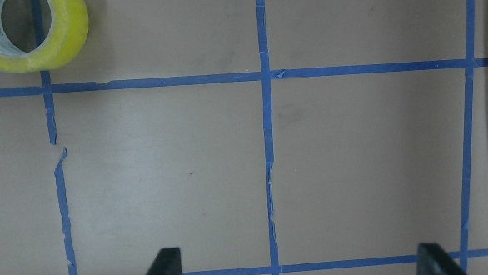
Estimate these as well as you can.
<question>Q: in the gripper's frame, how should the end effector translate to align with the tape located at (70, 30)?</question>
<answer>Correction is 20.7 cm to the left and 11.5 cm up.</answer>
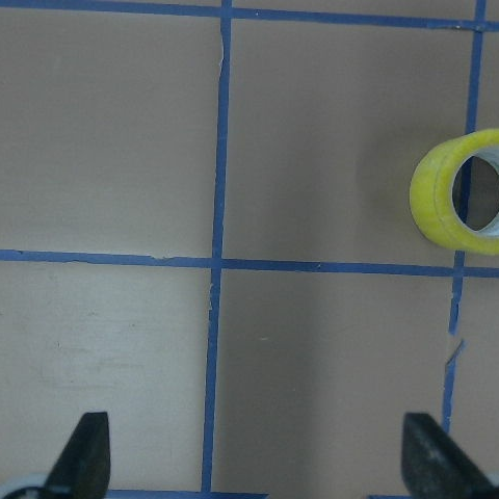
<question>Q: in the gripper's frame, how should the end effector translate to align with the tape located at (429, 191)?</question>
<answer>Correction is 17.8 cm to the right and 8.0 cm up.</answer>
